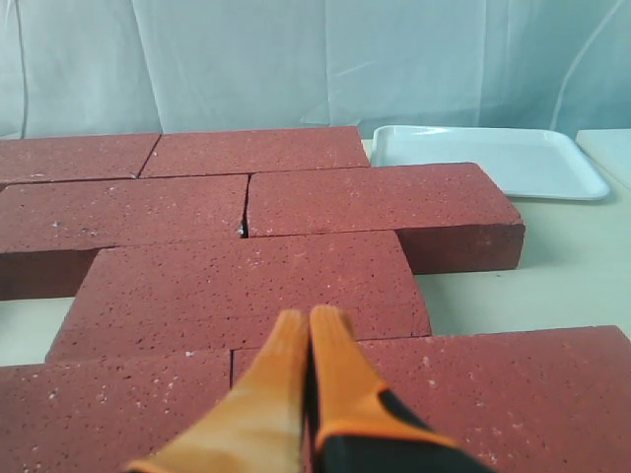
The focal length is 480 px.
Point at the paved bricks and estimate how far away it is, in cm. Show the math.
Position in the image: (246, 286)
Opposite edges: (73, 305), (414, 281)
Apparent size = √((414 - 73)² + (305 - 281)²) = 342 px
Actual size ≈ 23.4 cm
Depth = focal length × actual size / apparent size = 480 × 23.4 / 342 = 32.8 cm
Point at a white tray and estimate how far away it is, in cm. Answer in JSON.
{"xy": [494, 157], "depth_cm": 63.9}
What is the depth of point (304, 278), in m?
0.35
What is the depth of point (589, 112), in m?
0.72
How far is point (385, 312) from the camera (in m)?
0.32
